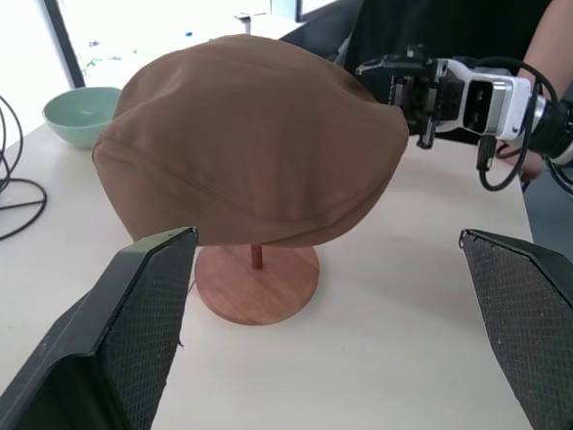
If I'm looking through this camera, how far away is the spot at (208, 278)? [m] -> 0.414 metres.
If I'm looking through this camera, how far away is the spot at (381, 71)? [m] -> 0.350 metres.
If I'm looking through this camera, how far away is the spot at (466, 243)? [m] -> 0.102 metres.
